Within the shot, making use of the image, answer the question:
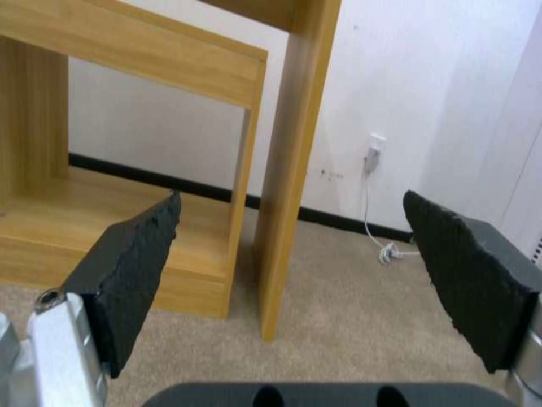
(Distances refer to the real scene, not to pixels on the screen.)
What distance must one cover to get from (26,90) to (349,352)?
3.211 ft

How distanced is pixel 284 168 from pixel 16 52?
669mm

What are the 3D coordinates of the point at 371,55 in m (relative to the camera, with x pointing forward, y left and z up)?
(1.204, -0.438, 0.488)

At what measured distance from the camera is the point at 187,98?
1149 millimetres

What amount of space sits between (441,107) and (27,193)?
5.240 feet

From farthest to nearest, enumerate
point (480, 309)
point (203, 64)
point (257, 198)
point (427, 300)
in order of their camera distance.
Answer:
point (257, 198), point (427, 300), point (203, 64), point (480, 309)

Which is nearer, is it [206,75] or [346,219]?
[206,75]

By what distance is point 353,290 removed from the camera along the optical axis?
3.173ft

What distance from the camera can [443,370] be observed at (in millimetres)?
758

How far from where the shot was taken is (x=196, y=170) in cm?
123.3

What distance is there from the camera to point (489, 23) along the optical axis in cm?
120.3

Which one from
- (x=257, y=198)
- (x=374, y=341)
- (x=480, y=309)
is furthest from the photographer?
(x=257, y=198)

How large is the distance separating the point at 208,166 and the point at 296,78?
2.247 ft

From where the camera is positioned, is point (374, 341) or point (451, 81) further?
point (451, 81)

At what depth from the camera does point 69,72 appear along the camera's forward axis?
107.0 cm

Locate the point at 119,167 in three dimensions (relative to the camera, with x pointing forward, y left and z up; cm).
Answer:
(118.3, 65.6, 11.7)

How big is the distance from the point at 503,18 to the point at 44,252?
178.0cm

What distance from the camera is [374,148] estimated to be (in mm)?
1321

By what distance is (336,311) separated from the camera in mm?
851

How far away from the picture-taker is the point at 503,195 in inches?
36.30

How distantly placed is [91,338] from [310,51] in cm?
57.3

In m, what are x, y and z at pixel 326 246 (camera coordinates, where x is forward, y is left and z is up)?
(1.192, -0.235, -0.142)

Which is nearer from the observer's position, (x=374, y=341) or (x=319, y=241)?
(x=374, y=341)
